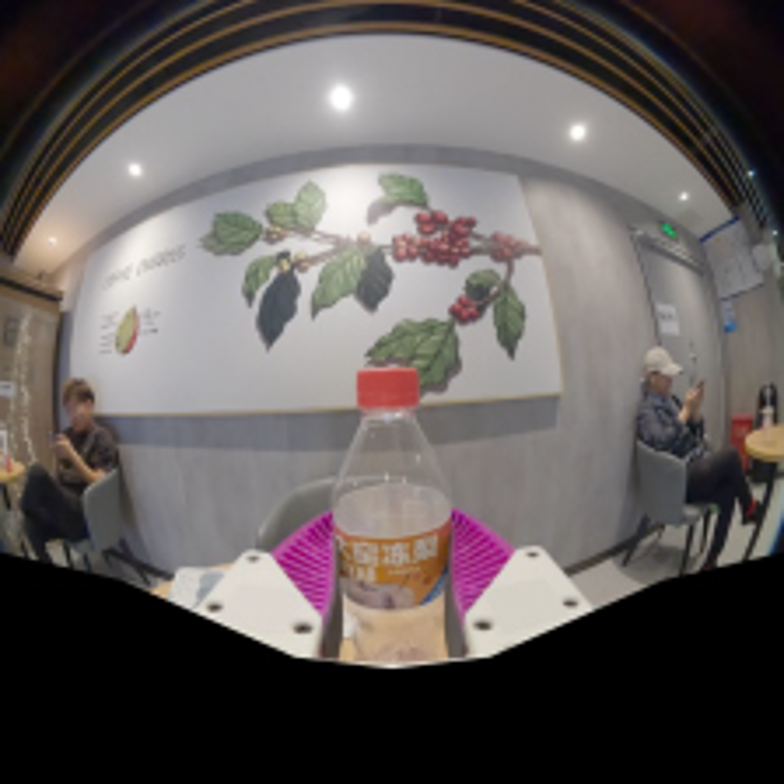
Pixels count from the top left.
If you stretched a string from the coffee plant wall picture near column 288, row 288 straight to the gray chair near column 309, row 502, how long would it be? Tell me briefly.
Straight line: 88.8 cm.
